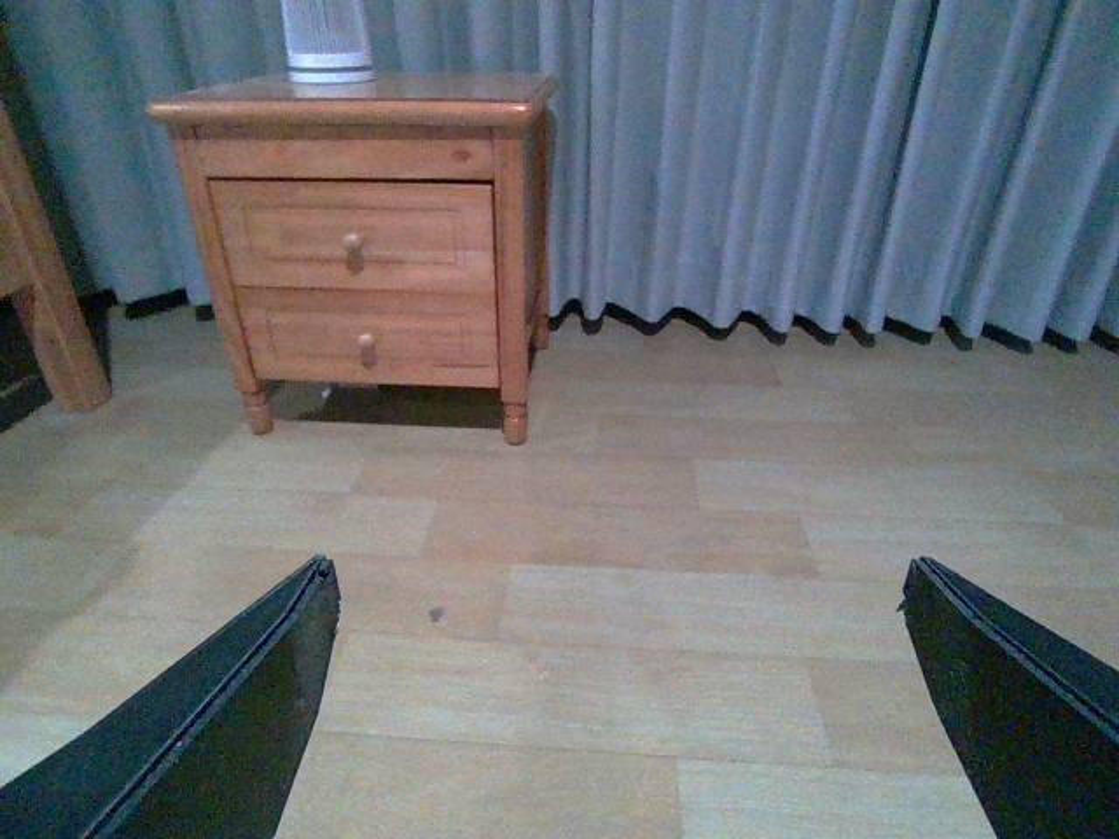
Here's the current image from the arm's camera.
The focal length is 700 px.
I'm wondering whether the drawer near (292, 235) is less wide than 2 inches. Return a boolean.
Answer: false
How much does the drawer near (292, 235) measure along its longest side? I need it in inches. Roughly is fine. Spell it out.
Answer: fourteen inches
